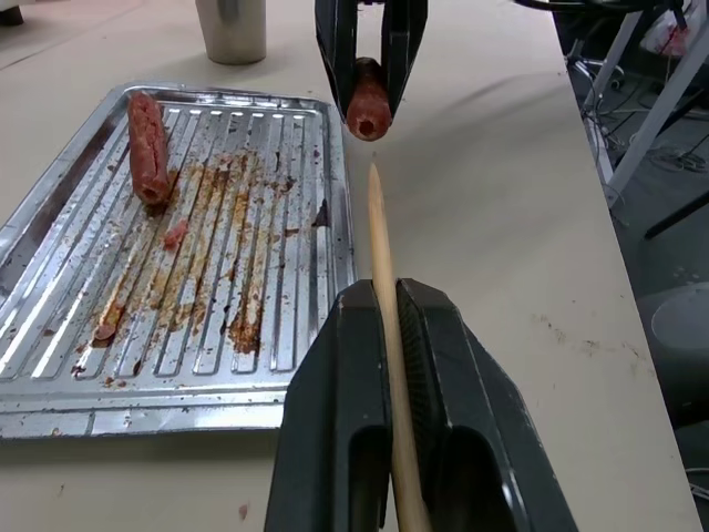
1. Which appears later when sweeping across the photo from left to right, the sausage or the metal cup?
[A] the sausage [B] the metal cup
A
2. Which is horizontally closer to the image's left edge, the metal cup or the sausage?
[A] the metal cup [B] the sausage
A
